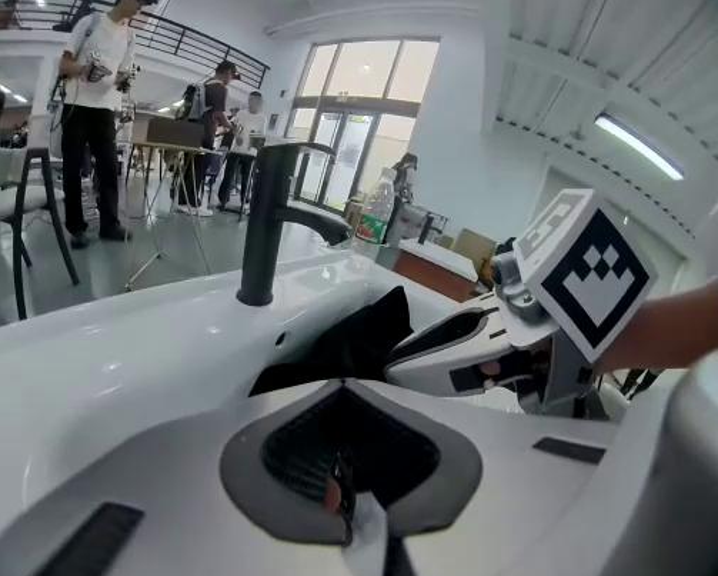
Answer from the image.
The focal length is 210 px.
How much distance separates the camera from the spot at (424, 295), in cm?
46.3 cm.
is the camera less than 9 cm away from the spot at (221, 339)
Nope.
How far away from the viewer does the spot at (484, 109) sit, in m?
2.067 m.
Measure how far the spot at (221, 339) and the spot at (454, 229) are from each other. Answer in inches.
141.8 in.
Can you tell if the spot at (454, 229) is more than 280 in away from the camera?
Nope.
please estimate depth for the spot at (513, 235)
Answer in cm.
293.0 cm.
